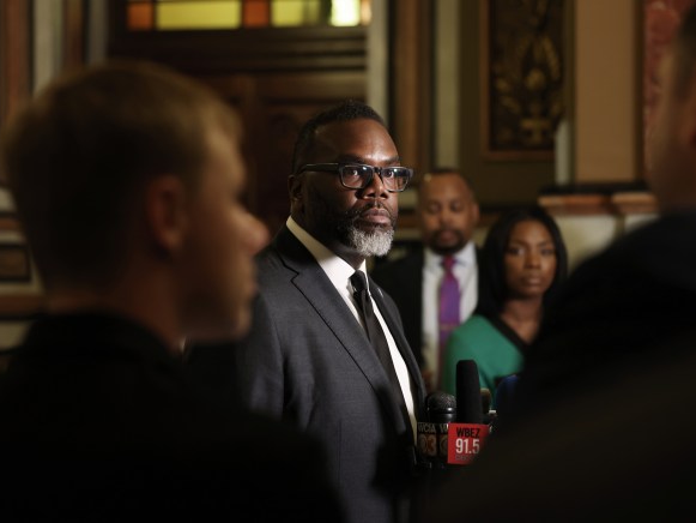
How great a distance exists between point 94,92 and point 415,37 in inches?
231

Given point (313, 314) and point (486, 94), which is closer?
point (313, 314)

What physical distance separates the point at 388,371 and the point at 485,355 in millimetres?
1150

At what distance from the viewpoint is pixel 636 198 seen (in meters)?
4.47

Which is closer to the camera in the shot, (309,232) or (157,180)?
(157,180)

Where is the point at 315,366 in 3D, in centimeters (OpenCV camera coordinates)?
(-6, 21, 241)

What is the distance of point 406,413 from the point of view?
2488 mm

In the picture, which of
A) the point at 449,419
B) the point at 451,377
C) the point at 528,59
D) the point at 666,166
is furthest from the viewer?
the point at 528,59

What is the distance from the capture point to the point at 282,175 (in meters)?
7.50

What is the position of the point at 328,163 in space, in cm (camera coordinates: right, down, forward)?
(-4, -21, 267)

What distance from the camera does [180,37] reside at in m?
7.41

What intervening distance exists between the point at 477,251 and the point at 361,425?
2.69m

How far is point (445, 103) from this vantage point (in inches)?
268

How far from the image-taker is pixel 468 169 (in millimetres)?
6775

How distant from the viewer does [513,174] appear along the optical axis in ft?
22.1

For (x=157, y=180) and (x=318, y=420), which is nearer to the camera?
(x=157, y=180)

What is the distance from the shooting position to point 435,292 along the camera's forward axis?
4.91 m

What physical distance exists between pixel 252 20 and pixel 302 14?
12.0 inches

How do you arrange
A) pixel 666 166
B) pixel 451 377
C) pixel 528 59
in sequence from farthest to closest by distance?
1. pixel 528 59
2. pixel 451 377
3. pixel 666 166

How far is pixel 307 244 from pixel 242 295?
149cm

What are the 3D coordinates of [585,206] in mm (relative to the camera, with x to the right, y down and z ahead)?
(880, -202, 4560)

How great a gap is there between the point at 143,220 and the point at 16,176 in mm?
131

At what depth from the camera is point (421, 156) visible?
267 inches
